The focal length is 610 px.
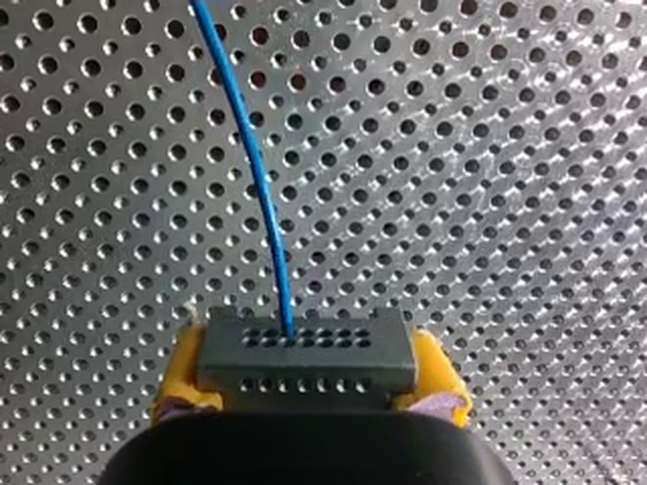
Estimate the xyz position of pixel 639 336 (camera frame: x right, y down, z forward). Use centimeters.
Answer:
(21.0, 6.3, 41.5)

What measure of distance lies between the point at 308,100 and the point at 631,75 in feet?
0.559

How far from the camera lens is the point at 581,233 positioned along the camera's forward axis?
0.373 metres

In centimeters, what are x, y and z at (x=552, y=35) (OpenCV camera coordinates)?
(11.5, -10.4, 31.5)

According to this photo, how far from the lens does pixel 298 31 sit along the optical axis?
29.8cm

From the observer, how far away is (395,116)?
32.3 cm

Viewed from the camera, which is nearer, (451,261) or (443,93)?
(443,93)

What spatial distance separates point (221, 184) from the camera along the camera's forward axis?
1.086 ft

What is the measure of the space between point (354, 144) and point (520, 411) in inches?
9.30

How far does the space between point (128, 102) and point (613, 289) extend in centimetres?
31.2

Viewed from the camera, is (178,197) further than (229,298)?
No

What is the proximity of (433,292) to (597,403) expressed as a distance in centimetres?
16.5

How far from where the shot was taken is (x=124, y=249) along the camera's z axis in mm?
339

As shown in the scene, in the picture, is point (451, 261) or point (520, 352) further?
point (520, 352)

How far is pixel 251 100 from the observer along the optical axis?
1.016 feet

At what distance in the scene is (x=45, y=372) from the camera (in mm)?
372

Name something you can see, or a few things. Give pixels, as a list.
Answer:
- grey connector [308,350]

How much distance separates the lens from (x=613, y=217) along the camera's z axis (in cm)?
36.9
